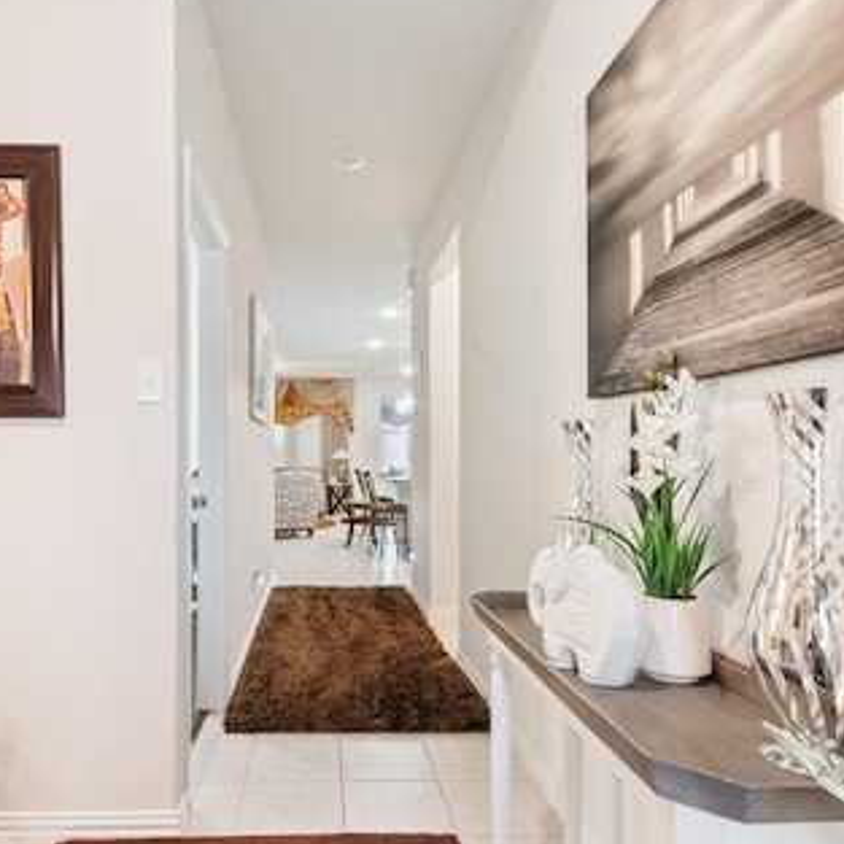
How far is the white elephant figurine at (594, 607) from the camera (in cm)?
115.7
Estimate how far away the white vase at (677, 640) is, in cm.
115.2
